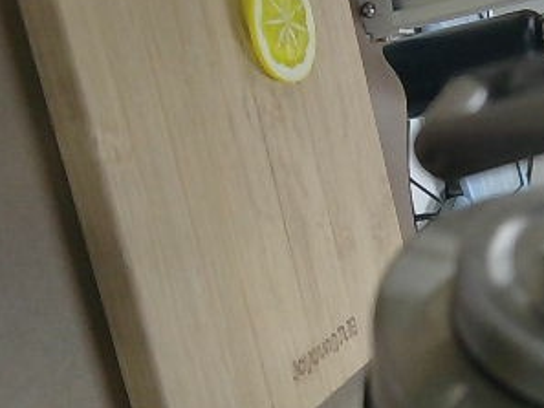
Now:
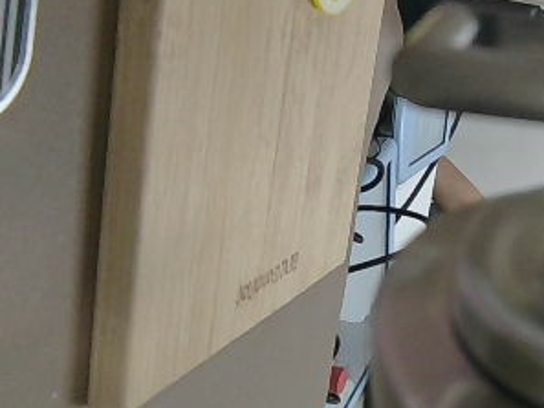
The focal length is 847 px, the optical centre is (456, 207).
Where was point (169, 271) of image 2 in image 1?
[197, 363]
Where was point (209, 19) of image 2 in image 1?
[150, 116]
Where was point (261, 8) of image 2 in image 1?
[209, 94]
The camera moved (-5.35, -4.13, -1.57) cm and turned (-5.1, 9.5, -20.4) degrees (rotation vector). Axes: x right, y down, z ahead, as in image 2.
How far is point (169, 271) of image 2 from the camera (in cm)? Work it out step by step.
Same point in image 1: (197, 363)
Lens distortion: small
Corrected for the turn = (197, 363) rotated by (5.1, -9.5, 20.4) degrees = (11, 164)
Parallax in x = 11 - 169 = -158 px
Pixels from centre = 11 - 456 = -445 px
Depth = (focal length × move right - pixels from centre × move ahead) / parallax = (847 × (-5.35) - (-445) × (-1.57)) / (-158) = (-4531.45 - 698.65) / (-158) = -5230.1 / (-158) = 33.1 cm
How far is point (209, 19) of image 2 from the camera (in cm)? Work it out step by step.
Same point in image 1: (150, 116)
Lens distortion: small
Corrected for the turn = (150, 116) rotated by (5.1, -9.5, 20.4) degrees = (46, -107)
Parallax in x = 46 - 209 = -163 px
Pixels from centre = 46 - 456 = -410 px
Depth = (focal length × move right - pixels from centre × move ahead) / parallax = (847 × (-5.35) - (-410) × (-1.57)) / (-163) = (-4531.45 - 643.7) / (-163) = -5175.15 / (-163) = 31.7 cm
